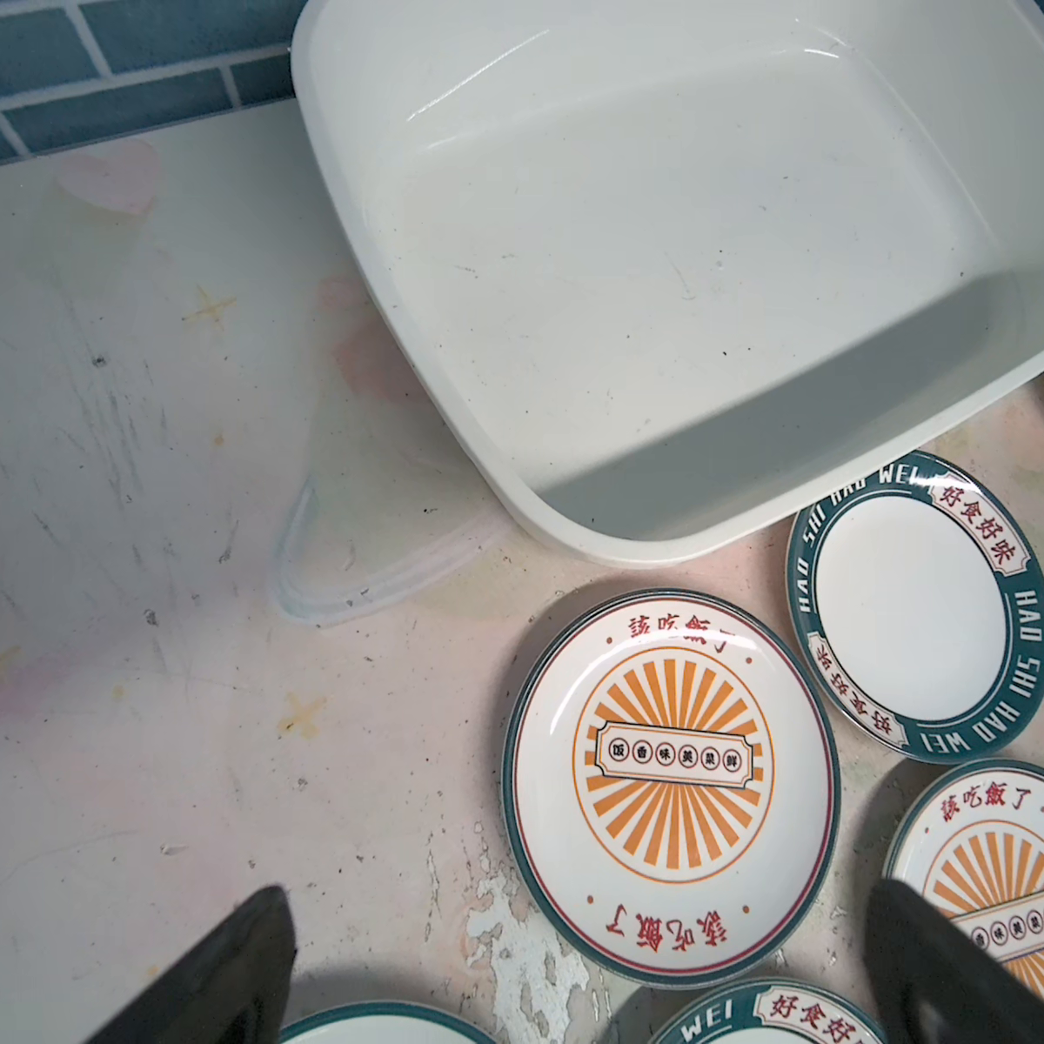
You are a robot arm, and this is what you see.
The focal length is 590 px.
### Before I do anything, I need to know how wide the lettered plate at x=671, y=788 is. (in meters)
0.176 m, roughly.

### Which is nearest the camera out of the teal-lettered plate at x=920, y=599 and the lettered plate at x=671, y=788?
It looks like the lettered plate is nearer.

